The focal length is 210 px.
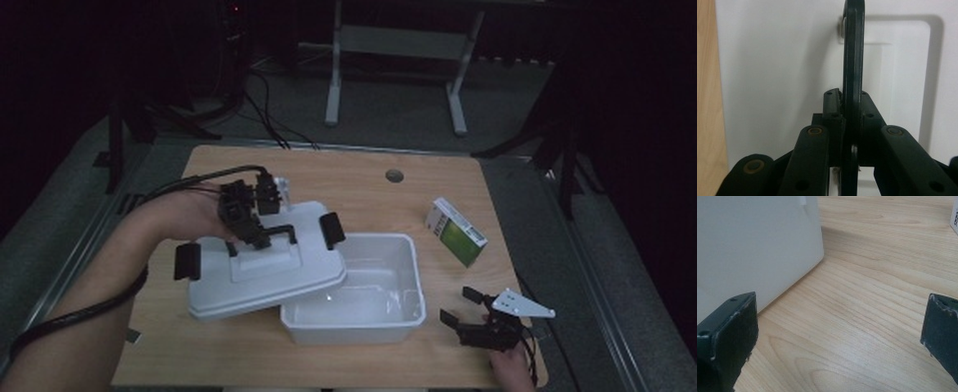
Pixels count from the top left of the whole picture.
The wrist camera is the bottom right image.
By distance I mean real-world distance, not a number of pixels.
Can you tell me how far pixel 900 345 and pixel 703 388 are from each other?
0.116m

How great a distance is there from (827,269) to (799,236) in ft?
0.161

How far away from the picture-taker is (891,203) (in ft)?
1.064

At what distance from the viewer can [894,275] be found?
0.196 meters

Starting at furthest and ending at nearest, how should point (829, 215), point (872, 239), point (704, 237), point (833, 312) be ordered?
point (829, 215) > point (872, 239) > point (833, 312) > point (704, 237)

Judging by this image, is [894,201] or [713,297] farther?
[894,201]

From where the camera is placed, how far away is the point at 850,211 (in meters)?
0.322

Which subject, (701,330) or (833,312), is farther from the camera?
(833,312)

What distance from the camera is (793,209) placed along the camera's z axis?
16.3cm

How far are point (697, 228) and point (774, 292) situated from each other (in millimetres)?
80

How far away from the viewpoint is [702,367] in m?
0.063

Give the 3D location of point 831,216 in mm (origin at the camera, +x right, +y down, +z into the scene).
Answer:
(6, -115, 317)

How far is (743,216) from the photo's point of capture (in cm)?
13.3

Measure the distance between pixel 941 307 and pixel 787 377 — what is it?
0.321 feet

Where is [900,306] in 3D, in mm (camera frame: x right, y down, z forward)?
(56, 10, 167)

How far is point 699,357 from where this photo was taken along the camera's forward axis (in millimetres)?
62

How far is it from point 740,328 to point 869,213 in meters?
0.277

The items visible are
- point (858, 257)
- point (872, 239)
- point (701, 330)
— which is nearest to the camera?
point (701, 330)

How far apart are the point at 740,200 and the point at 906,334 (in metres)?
0.137

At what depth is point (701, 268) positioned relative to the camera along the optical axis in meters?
0.123

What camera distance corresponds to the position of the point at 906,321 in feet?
0.510

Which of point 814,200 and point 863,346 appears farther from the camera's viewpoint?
point 814,200

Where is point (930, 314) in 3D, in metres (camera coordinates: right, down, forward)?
(0.044, 0.009, 0.093)
